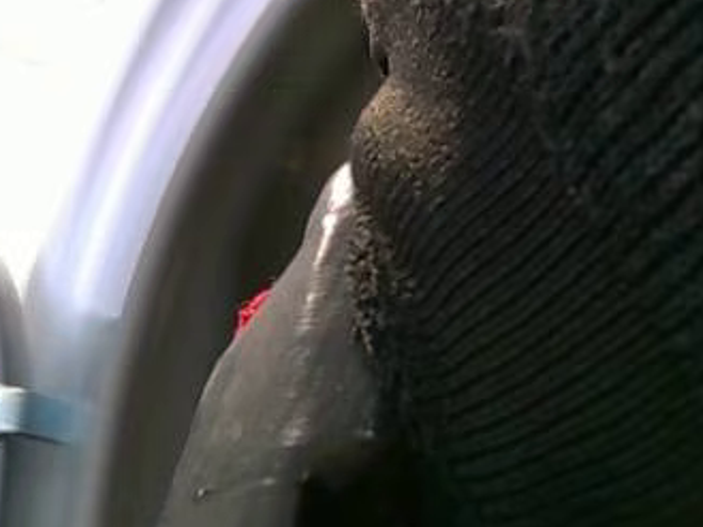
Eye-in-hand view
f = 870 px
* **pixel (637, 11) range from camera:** 2.1 inches
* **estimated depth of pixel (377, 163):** 2.6 inches
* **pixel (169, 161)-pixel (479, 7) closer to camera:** Pixel (479, 7)
